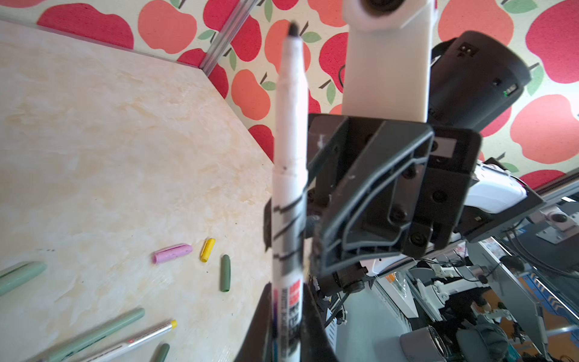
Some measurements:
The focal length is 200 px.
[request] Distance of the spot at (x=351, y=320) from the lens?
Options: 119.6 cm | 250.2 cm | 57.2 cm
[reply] 57.2 cm
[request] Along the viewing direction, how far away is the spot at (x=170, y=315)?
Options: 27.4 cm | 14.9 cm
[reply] 27.4 cm
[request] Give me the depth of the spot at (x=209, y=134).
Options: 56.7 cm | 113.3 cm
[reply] 56.7 cm
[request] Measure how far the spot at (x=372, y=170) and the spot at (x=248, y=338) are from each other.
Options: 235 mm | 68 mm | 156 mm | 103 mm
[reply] 68 mm
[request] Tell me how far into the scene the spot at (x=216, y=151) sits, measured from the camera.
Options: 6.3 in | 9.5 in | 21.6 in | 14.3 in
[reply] 21.6 in
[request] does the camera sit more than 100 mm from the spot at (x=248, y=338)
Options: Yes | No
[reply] No
